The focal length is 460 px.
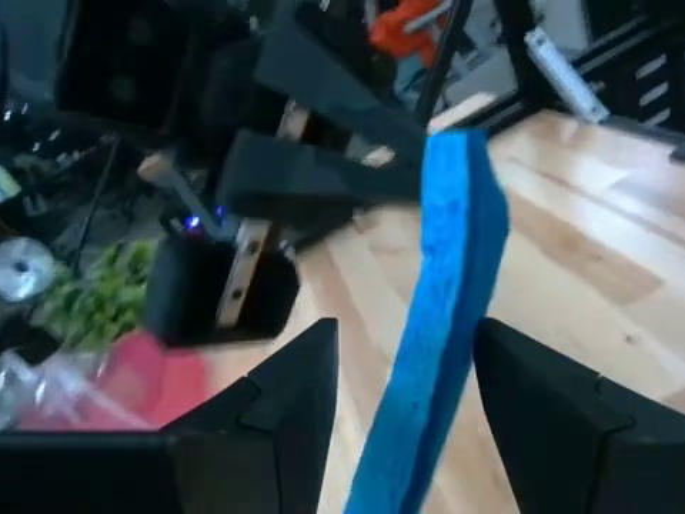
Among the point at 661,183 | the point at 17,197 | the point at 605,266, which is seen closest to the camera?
the point at 605,266

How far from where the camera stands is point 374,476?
0.317ft

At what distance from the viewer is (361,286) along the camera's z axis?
0.52 metres

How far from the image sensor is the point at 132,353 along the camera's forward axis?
0.43 m

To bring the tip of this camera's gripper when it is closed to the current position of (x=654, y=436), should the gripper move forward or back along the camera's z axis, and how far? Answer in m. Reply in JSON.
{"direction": "back", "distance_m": 0.054}

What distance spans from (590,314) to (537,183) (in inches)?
8.52

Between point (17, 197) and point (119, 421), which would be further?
point (17, 197)

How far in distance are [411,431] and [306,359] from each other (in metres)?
0.03

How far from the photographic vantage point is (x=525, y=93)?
0.64m

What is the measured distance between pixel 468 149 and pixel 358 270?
0.45 meters

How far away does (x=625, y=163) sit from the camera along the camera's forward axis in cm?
46.6

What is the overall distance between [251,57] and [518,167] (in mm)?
476

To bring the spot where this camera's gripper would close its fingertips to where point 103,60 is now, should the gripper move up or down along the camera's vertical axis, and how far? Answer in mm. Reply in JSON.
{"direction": "up", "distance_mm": 85}

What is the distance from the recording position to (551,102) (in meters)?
0.64

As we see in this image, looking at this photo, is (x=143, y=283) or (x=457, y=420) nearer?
(x=457, y=420)

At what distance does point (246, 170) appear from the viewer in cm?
16.3

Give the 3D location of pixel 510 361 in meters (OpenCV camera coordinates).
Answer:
(0.031, 0.019, 0.083)

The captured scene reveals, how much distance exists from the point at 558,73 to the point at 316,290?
0.41 metres

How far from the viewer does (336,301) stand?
51.7 centimetres

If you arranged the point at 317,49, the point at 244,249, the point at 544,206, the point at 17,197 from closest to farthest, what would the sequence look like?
the point at 317,49
the point at 244,249
the point at 544,206
the point at 17,197

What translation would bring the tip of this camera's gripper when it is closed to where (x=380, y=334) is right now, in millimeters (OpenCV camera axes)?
(20, 54, 330)

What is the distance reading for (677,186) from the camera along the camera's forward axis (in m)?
0.41

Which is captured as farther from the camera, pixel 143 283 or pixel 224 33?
pixel 143 283

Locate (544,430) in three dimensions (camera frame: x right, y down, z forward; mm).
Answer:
(32, 28, 72)

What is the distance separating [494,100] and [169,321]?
0.66m

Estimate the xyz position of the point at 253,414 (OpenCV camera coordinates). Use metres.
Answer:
(-0.012, 0.021, 0.063)

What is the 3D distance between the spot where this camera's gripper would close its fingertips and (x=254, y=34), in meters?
0.11
